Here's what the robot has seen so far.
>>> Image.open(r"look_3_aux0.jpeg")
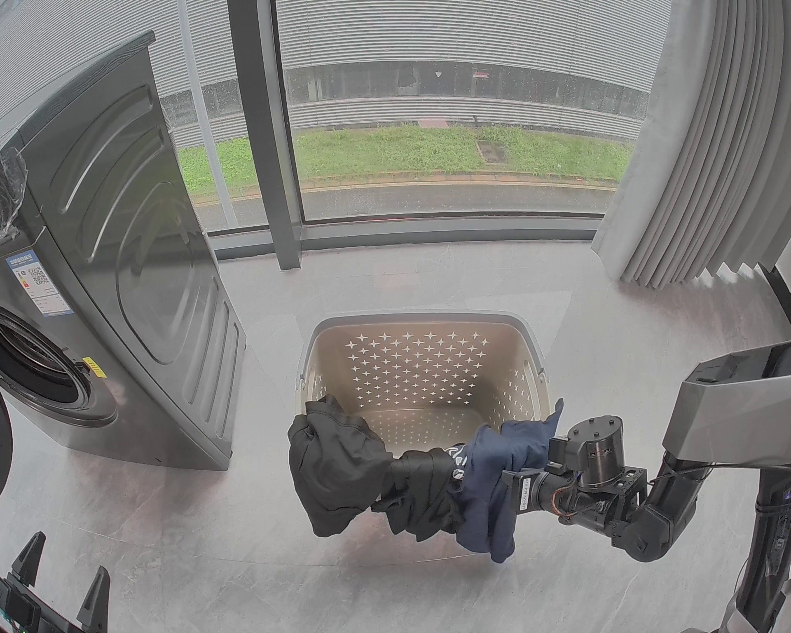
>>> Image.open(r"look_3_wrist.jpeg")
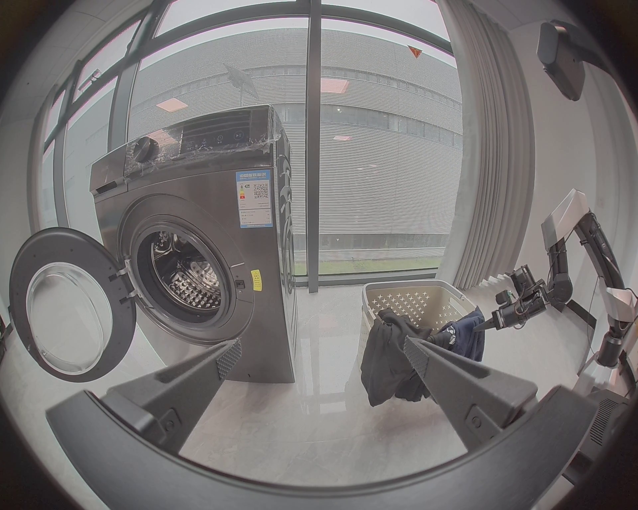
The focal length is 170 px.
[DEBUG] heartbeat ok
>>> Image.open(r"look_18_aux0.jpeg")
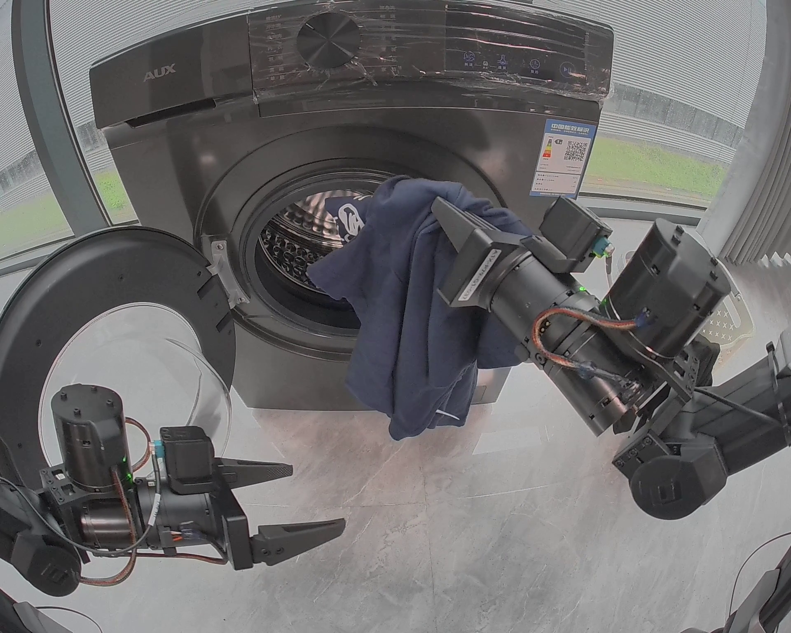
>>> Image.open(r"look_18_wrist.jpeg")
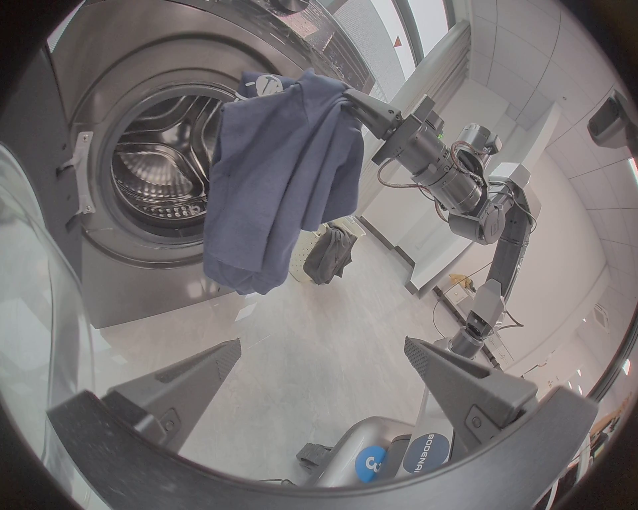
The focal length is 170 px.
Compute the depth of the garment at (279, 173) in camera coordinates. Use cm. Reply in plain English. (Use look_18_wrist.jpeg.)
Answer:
Depth: 17.6 cm.
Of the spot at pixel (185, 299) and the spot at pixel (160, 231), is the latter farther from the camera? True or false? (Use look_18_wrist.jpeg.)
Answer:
false
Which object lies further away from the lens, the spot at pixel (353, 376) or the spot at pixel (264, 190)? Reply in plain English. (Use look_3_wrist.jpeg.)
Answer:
That's the spot at pixel (353, 376).
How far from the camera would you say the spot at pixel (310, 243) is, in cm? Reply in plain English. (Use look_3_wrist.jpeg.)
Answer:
Maybe 102.2 cm.
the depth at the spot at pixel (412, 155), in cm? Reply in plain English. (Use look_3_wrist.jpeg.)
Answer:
The spot at pixel (412, 155) sits about 98.8 cm away.
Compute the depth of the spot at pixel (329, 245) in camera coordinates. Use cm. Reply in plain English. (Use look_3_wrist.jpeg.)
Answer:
About 120.7 cm from the camera.
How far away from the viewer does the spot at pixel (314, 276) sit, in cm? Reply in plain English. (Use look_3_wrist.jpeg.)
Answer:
The depth is 111.5 cm.
